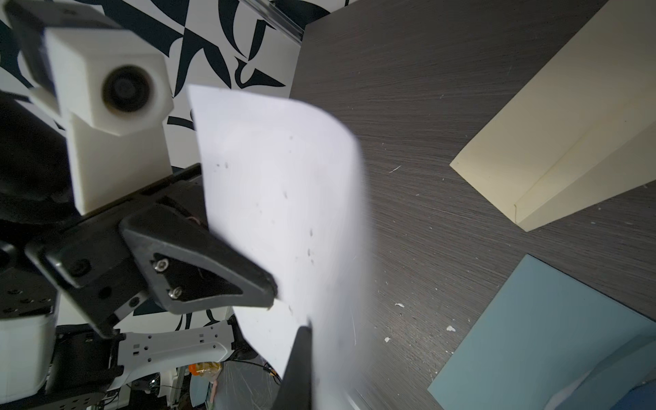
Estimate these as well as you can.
Where along the depth axis is pixel (x=147, y=190), counting from the camera? Reply in plain English. I'd say 5.3 in.
Could you estimate how far the cream envelope near (x=568, y=142) is from the camera? Reply in plain English. About 9.9 in from the camera.
Between pixel (x=553, y=309) and pixel (x=118, y=354), what's closest to the camera? Reply in plain English. The closer one is pixel (x=553, y=309).
How far into the scene is pixel (x=527, y=287), counting from the camera? Reply in plain English. About 10.3 in from the camera.
the depth at pixel (x=63, y=74)? Reply in plain English. It's 3.1 in away.
Of the two, pixel (x=243, y=73) and pixel (x=166, y=175), which is closest to the camera? Reply in plain English. Pixel (x=166, y=175), it seems.
need distance pixel (x=118, y=354) to the cream envelope near (x=568, y=142)
Reply in plain English. Around 25.9 in, point to point.
